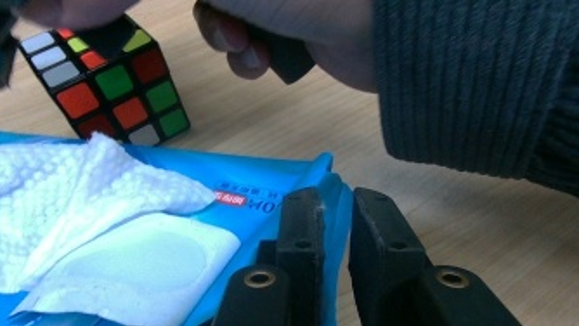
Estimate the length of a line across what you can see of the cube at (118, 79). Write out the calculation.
Physical size ≈ 5.2 cm
Opposite edges: (58, 104), (163, 62)
Size in the image = √((163 - 58)² + (104 - 62)²) = 113 px
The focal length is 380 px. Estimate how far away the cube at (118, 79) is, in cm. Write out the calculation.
Distance from the camera = focal length · physical size / size in the image = 380 · 5.2 / 113 = 17.5 cm
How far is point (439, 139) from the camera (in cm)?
12.5
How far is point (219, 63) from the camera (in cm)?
26.5
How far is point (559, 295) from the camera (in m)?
0.15
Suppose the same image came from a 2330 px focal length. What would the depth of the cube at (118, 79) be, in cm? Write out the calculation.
Distance from the camera = focal length · physical size / size in the image = 2330 · 5.2 / 113 = 107.2 cm
